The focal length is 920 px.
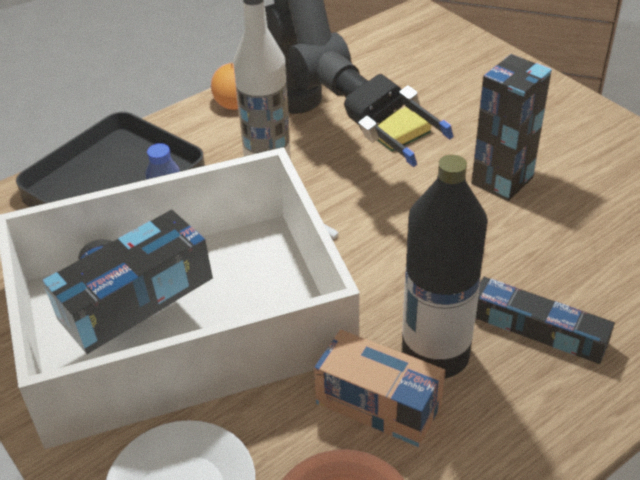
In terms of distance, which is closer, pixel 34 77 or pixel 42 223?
pixel 42 223

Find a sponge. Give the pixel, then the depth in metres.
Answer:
(404, 128), 1.476 metres

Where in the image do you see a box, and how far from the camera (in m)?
[544, 320], 1.154 m

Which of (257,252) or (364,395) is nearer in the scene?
(364,395)

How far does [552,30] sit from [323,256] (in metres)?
1.409

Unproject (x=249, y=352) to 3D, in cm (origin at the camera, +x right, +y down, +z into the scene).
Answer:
(-8.4, 13.5, 109.6)

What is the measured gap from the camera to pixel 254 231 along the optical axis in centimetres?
134.6

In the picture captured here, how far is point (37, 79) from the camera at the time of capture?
10.999 ft

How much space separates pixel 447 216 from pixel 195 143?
25.45 inches

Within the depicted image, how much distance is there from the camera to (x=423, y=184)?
1416 mm

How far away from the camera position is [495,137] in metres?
1.324

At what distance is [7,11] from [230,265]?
2847 mm

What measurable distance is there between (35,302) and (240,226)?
1.012 feet

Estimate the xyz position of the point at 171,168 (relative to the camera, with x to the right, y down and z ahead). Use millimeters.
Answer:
(-211, -102, 1300)

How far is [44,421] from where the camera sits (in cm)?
105.4

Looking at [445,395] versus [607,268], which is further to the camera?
[607,268]

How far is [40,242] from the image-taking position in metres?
1.250

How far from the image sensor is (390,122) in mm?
1488

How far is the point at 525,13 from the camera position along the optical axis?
232.5cm
